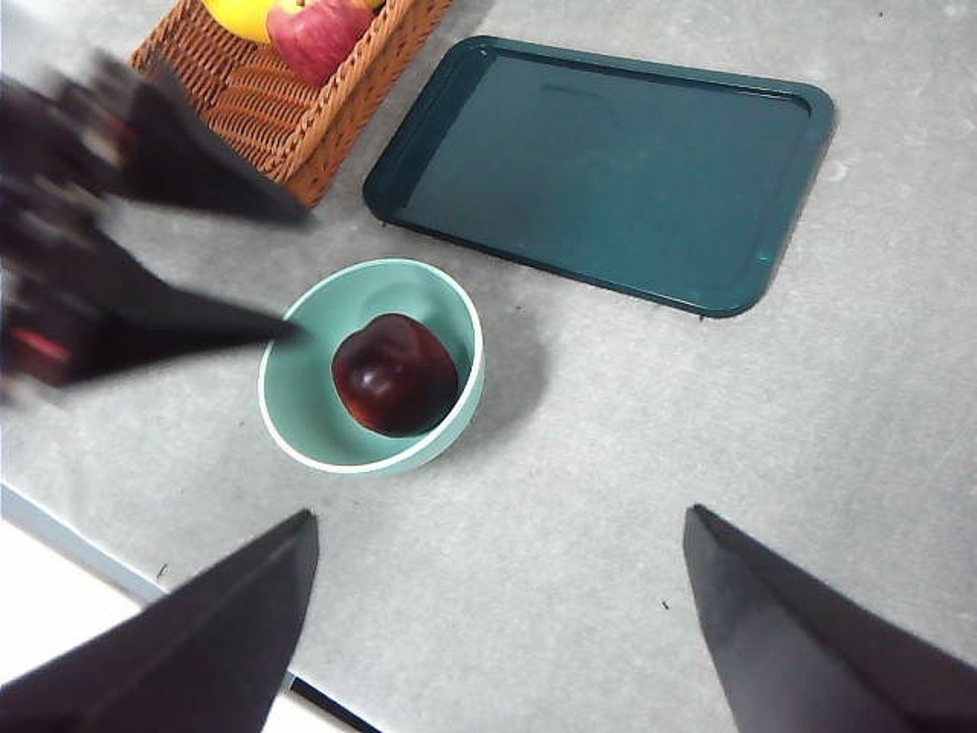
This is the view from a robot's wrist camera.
sideways alignment to the plum: 5.1 centimeters to the left.
fingertip offset to the tray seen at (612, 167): 6.9 centimeters to the right, then 3.2 centimeters up, then 33.6 centimeters forward.
lateral gap from the jaws to the bowl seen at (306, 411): 10.1 centimeters to the left.
fingertip plane to the bowl: 21.8 centimeters.
